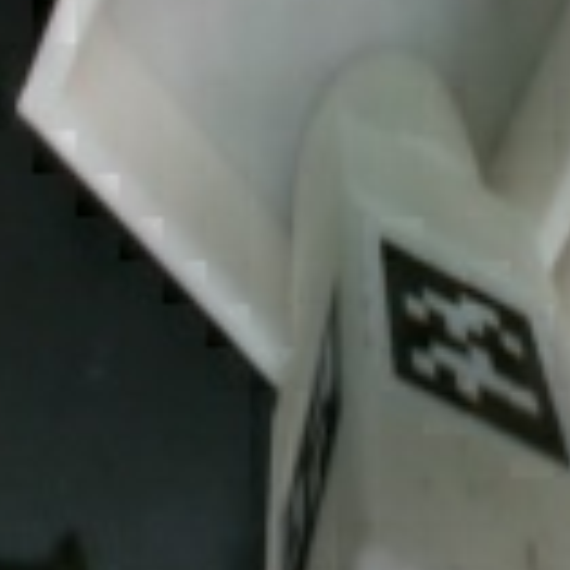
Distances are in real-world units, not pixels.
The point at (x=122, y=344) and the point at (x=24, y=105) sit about 45 millimeters from each other.
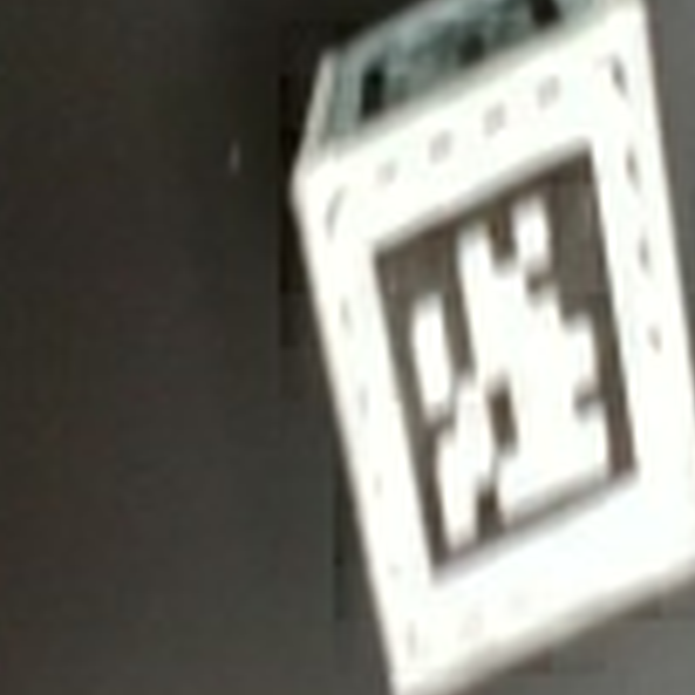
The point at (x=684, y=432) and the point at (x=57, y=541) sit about 75 millimeters from each other.
